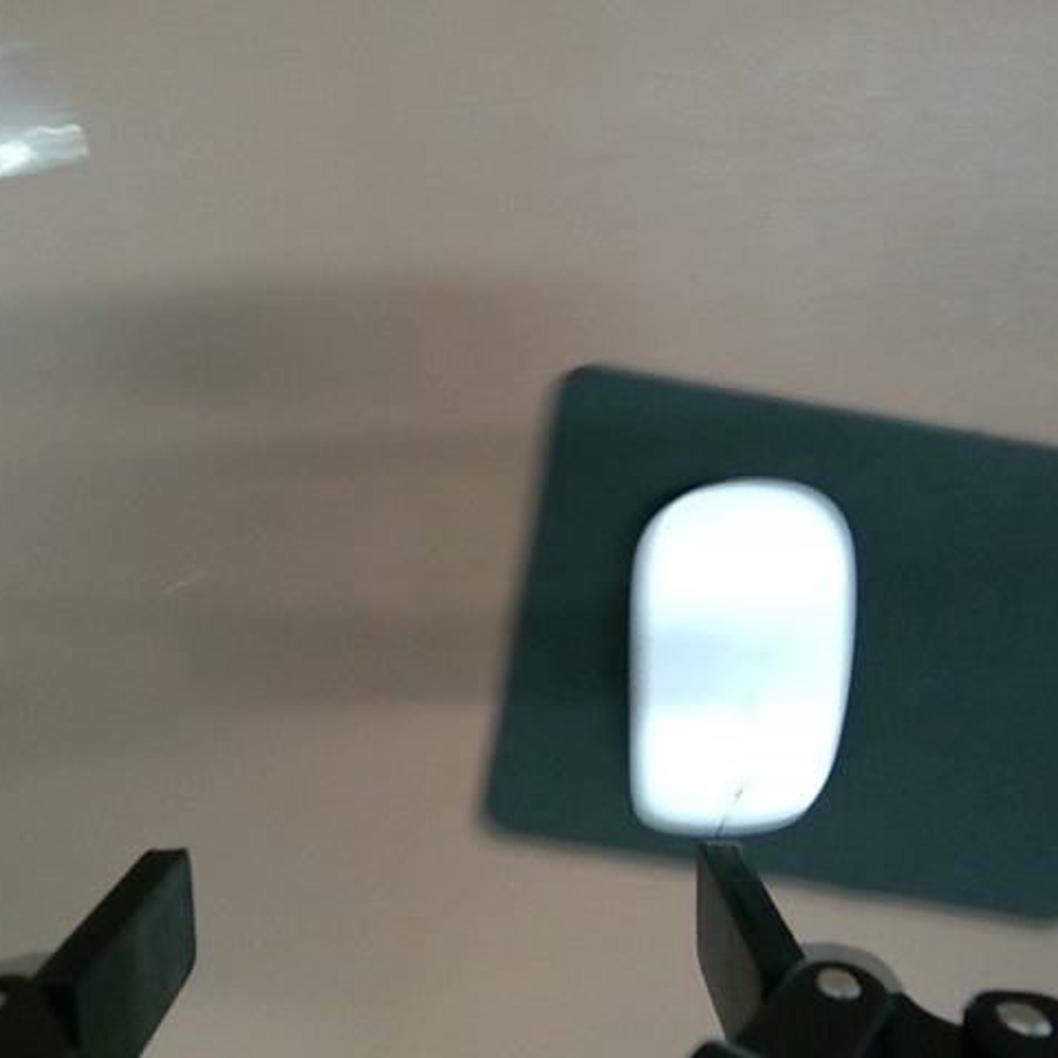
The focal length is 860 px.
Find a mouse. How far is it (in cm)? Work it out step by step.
Position in the image: (743, 655)
Edges: (629, 657), (851, 657)
Apparent span = 851 - 629 = 222 px
Actual span ≈ 6.4 cm
Distance = focal length × actual span / apparent span = 860 × 6.4 / 222 = 24.8 cm
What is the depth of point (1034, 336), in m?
0.229
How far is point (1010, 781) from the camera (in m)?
0.276
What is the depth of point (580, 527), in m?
0.253
